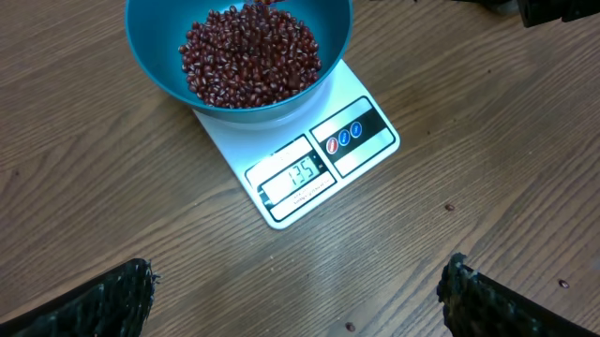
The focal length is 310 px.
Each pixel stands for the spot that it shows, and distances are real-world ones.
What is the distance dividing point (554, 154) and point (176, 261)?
0.39m

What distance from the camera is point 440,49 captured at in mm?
343

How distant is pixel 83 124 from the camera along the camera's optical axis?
30.4 cm

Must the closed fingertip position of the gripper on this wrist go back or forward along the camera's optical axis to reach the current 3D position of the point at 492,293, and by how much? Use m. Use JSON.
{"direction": "back", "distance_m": 0.022}

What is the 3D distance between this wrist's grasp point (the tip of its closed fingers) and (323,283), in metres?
0.20

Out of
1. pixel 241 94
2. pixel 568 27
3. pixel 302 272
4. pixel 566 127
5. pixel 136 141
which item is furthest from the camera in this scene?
pixel 568 27

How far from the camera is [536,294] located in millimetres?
282

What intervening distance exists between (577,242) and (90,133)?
19.43 inches

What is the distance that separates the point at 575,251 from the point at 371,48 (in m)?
0.29

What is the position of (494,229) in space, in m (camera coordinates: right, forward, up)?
(0.189, 0.295, -0.059)

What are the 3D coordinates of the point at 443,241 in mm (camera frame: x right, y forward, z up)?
(136, 290, -69)

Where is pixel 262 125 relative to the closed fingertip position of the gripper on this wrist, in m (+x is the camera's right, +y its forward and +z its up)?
(-0.034, 0.174, 0.072)

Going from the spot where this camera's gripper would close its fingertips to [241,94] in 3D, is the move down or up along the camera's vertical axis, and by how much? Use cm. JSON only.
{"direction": "up", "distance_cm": 9.7}

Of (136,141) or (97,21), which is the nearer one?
(136,141)

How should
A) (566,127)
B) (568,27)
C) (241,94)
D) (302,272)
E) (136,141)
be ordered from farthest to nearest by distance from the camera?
(568,27) > (566,127) > (136,141) > (302,272) > (241,94)

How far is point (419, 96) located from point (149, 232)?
0.30m

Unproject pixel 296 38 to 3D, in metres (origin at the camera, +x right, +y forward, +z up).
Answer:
(-0.004, 0.274, 0.118)

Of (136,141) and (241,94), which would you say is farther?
(136,141)

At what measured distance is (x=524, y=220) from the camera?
298 mm

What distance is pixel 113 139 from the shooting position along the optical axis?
0.30m

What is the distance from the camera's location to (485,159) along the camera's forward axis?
0.31m

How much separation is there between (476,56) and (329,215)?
0.25 metres

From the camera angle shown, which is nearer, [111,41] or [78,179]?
[78,179]

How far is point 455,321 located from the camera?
9.0cm

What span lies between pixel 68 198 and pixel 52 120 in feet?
0.28

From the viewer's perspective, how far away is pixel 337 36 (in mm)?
248

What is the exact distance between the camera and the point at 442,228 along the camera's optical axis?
29.3 cm
